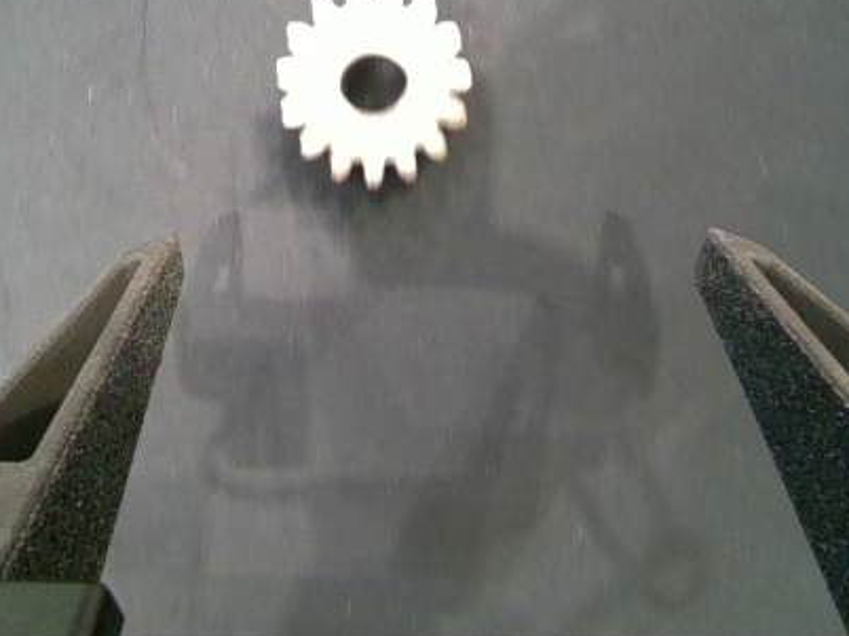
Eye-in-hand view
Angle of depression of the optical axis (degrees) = 73
